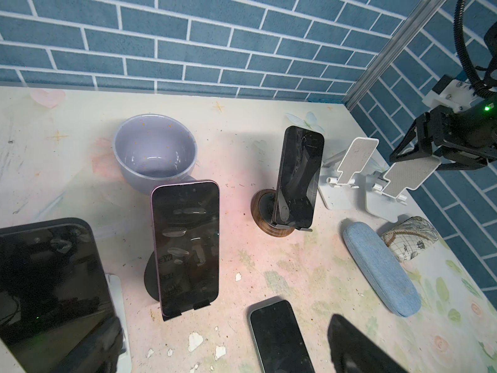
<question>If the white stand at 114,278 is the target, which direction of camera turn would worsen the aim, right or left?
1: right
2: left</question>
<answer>1</answer>
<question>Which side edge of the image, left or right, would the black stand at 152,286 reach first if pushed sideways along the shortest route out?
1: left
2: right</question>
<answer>1</answer>
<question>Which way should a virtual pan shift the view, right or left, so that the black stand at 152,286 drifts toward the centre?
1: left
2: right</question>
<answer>1</answer>
